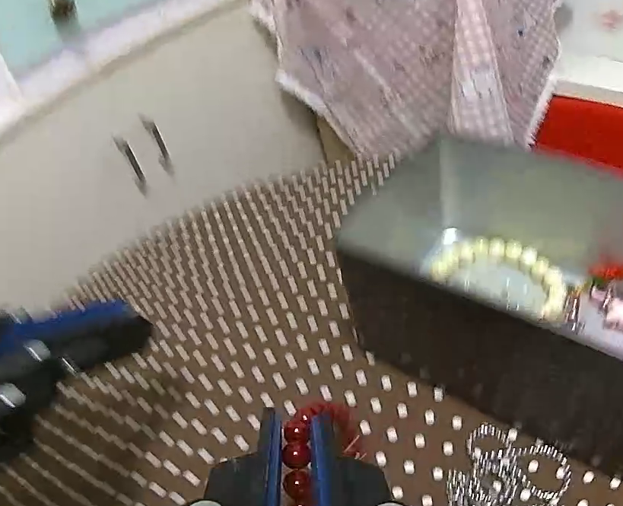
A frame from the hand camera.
Question: Is the distance from the camera to the spot at pixel <347, 103> greater than the distance to the spot at pixel <532, 345>?
[A] Yes [B] No
Answer: [A] Yes

Question: Tell me which of the spot at pixel <372, 373> and the spot at pixel <472, 307> sits nearer to the lens.
[A] the spot at pixel <472, 307> [B] the spot at pixel <372, 373>
Answer: [A] the spot at pixel <472, 307>

Question: Quick one: depth of the spot at pixel <536, 27>?
[A] 182.7 cm [B] 103.5 cm
Answer: [B] 103.5 cm

Question: From the spot at pixel <536, 27>, how far is the spot at pixel <472, 307>?
[A] 121.3 cm [B] 247.7 cm [C] 59.4 cm
Answer: [A] 121.3 cm

Question: How far off is the spot at pixel <372, 373> from the spot at pixel <347, 103>?
[A] 52.0 cm [B] 94.1 cm
Answer: [B] 94.1 cm

Question: Calculate the distance from the spot at pixel <431, 77> to the spot at pixel <532, 345>.
[A] 42.4 cm [B] 86.2 cm
Answer: [B] 86.2 cm

Question: Which object lies further away from the lens, the spot at pixel <431, 77> or the spot at pixel <427, 483>?
[A] the spot at pixel <427, 483> [B] the spot at pixel <431, 77>
Answer: [B] the spot at pixel <431, 77>

